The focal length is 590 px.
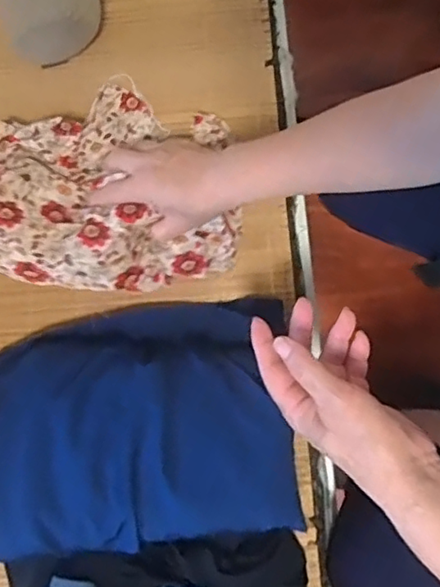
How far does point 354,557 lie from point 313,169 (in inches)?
14.72

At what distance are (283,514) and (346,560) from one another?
0.119 meters

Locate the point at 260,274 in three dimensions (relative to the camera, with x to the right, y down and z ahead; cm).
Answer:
(4.0, -2.3, 60.4)

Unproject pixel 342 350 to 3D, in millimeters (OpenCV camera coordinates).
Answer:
(93, 40, 474)

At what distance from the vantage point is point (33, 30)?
56.9 centimetres

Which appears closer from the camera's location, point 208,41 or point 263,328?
point 263,328

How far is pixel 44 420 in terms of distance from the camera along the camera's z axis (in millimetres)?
527

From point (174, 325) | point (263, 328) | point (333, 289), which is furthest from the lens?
point (333, 289)

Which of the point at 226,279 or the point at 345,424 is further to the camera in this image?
the point at 226,279

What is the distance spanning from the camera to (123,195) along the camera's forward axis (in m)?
0.542

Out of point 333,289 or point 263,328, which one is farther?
point 333,289

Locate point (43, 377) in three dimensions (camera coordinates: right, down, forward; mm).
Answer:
(-159, 72, 541)

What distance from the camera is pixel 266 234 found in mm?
608

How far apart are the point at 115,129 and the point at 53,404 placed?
27.8 centimetres

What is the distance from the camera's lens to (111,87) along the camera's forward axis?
61.1 centimetres

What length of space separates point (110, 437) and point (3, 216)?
217 millimetres

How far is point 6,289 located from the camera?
61.6cm

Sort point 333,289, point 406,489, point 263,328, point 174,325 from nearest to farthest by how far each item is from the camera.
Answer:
point 406,489 → point 263,328 → point 174,325 → point 333,289

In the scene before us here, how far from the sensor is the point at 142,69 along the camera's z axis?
615mm

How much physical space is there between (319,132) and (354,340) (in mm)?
164

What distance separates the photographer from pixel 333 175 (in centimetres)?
45.6

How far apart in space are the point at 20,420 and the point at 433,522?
334 mm

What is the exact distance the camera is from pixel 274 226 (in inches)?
23.93
